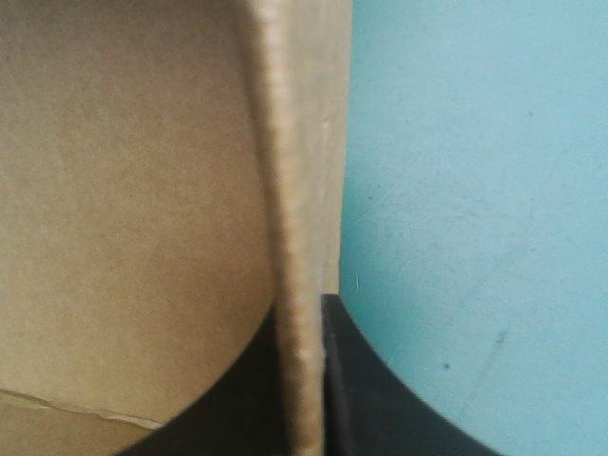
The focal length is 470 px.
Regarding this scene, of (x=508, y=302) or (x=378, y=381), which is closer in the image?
(x=378, y=381)

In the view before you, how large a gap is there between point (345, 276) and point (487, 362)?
10.2cm

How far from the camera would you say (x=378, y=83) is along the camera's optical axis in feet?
1.062

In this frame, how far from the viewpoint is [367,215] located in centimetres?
31.9

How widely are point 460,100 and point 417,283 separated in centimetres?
12.7

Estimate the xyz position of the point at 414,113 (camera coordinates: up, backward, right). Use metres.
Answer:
(0.079, -0.319, 0.075)

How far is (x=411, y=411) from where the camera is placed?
0.073m

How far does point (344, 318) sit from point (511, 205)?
23.9cm

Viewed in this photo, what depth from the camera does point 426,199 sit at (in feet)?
1.032

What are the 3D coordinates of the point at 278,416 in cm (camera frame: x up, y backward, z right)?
(-2.7, -7.0, -0.4)

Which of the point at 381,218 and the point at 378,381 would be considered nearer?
the point at 378,381

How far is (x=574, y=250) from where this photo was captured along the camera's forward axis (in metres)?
0.301

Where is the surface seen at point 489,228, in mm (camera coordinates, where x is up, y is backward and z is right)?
(0, -308, 121)

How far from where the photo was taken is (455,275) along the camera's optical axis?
30.9 cm

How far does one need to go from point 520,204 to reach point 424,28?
0.449 ft

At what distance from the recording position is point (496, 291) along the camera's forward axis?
0.305 m

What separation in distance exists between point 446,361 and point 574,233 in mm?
115

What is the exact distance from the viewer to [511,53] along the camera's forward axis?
0.314m

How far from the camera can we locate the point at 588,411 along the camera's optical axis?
29.3 cm

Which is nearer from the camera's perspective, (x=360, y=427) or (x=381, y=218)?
(x=360, y=427)

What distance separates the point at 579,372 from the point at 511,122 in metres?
0.163
